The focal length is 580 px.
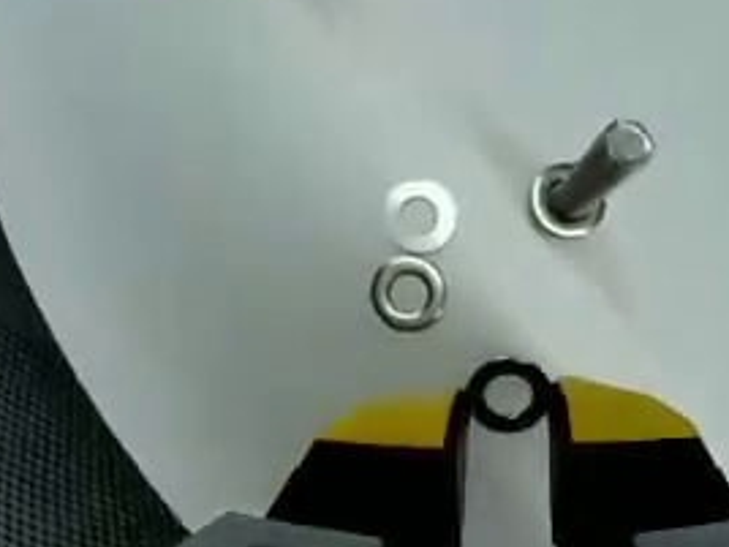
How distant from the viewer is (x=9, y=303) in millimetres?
174

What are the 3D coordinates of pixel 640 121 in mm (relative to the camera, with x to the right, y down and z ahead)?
(78, -41, 144)

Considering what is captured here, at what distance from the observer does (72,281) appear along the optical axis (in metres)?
0.169

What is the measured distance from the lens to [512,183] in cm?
15.0

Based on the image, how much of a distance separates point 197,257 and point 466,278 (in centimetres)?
7.6

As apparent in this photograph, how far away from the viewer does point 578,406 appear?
3.72 inches

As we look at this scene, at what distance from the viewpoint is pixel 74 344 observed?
0.551 feet

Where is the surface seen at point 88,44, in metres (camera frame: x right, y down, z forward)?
(-0.101, -0.071, 0.174)

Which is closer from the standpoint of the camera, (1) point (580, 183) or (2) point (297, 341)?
(1) point (580, 183)

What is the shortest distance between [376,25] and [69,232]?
11.9cm

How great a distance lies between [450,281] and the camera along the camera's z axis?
15.1cm

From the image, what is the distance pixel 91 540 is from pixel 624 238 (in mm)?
194

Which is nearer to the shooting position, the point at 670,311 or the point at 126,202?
the point at 670,311

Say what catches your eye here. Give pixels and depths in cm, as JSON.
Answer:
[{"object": "thinner stud", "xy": [594, 172], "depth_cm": 10.5}, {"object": "small dark washer", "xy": [507, 395], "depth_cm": 14.3}]

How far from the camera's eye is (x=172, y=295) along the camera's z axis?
16.3cm

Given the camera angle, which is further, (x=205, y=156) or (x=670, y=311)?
(x=205, y=156)

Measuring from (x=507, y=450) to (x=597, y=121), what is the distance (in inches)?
3.72

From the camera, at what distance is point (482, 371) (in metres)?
0.143
